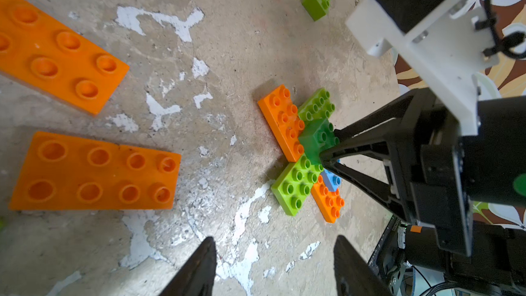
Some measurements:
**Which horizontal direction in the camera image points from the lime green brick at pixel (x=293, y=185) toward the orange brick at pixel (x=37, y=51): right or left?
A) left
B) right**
A)

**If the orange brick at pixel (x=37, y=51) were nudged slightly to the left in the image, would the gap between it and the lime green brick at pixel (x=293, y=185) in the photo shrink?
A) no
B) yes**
A)

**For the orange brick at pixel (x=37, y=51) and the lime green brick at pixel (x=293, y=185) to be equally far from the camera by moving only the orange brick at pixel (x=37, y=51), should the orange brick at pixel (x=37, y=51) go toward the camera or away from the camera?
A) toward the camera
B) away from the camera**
B)

